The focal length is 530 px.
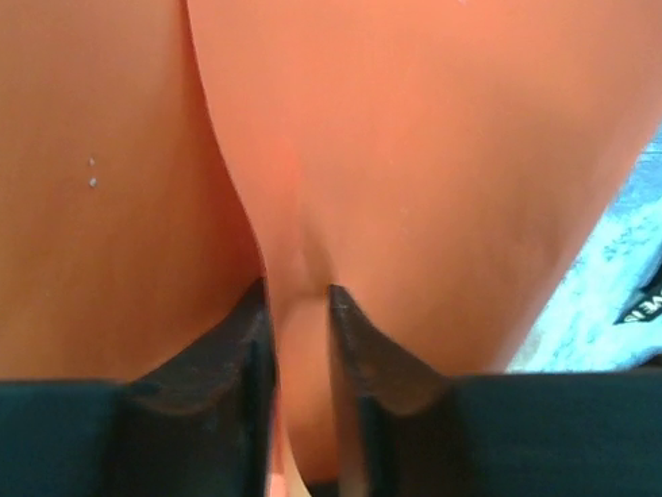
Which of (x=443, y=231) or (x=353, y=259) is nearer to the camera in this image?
(x=353, y=259)

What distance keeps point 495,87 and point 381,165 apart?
52 mm

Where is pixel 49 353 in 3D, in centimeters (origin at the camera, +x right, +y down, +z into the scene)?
(-6.4, 2.4, 11.7)

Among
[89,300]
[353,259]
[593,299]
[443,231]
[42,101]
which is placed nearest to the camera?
[42,101]

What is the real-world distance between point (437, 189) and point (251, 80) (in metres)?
0.078

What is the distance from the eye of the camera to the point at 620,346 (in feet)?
1.655

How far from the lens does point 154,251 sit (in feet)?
0.413

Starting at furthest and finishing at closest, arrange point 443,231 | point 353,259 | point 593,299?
point 593,299
point 443,231
point 353,259

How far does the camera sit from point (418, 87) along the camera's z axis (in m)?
0.157

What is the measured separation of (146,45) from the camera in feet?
0.347

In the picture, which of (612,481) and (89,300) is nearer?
(612,481)

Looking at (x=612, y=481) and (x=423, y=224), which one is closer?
(x=612, y=481)

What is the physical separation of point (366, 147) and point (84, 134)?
0.078 metres

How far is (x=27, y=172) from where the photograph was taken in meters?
0.100

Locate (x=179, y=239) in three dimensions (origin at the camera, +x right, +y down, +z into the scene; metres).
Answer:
(-0.038, -0.002, 0.129)

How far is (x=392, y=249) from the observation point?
0.569ft

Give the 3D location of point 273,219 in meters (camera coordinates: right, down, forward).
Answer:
(-0.016, -0.008, 0.142)

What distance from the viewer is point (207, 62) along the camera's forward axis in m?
0.116

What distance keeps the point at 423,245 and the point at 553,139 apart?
0.231 ft

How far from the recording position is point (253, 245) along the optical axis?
0.469 feet

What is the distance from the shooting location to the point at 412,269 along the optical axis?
0.597 feet

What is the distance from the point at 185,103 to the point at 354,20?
50 millimetres
